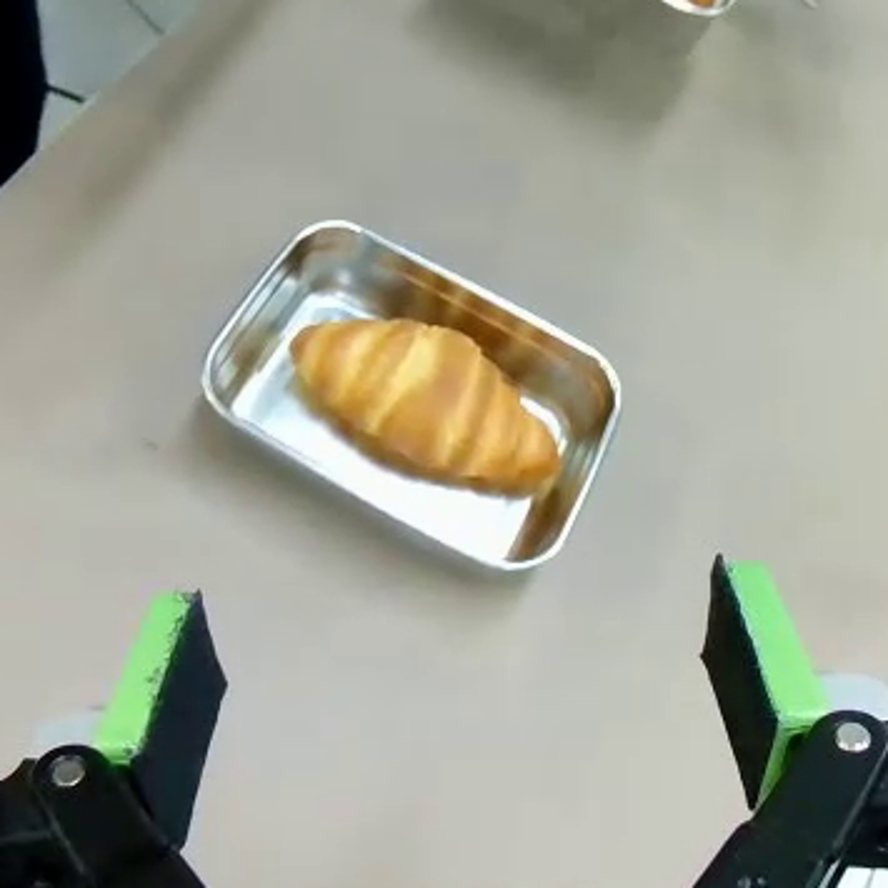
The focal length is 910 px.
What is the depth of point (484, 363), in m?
0.456
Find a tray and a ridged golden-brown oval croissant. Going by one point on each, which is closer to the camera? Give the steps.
Tray: at (336, 271), depth ~ 48.3 cm
Ridged golden-brown oval croissant: at (408, 388), depth ~ 43.5 cm
Depths: 43.5 < 48.3
Answer: ridged golden-brown oval croissant
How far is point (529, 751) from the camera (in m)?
0.402
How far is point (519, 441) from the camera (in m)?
0.448
